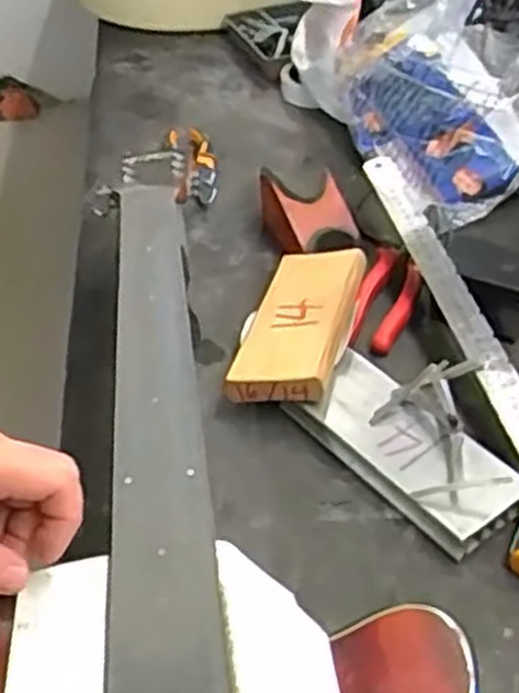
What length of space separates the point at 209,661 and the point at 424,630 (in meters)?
0.105

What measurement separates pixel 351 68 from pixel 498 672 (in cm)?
70.4

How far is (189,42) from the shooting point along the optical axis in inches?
48.56

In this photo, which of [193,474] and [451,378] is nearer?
[193,474]

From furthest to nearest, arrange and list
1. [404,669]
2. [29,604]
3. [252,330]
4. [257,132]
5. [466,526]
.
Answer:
[257,132] > [252,330] > [466,526] > [29,604] > [404,669]

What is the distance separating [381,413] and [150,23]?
2.806 feet

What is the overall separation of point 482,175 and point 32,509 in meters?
0.585

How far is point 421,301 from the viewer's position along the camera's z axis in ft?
2.474

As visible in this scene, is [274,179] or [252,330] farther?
[274,179]

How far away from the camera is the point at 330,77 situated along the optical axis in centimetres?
99.6

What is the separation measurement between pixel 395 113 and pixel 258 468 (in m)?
0.453

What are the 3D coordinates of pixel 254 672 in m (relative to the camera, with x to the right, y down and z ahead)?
(-0.003, 0.155, 0.386)

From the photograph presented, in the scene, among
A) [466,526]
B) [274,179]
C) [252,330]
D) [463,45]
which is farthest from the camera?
[463,45]

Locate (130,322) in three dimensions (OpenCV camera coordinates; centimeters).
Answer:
(-8.5, -1.5, 56.3)

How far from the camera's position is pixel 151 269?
2.053 ft

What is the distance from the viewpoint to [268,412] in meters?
0.668

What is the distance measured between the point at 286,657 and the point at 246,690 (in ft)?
0.083

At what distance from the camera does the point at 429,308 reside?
2.443ft

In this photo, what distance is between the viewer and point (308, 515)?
59.5cm

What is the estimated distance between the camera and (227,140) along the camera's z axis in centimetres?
103.4

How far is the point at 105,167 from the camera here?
1.021m

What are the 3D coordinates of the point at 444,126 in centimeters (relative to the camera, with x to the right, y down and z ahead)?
(18.5, -21.7, 84.1)

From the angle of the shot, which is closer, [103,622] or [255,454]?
[103,622]
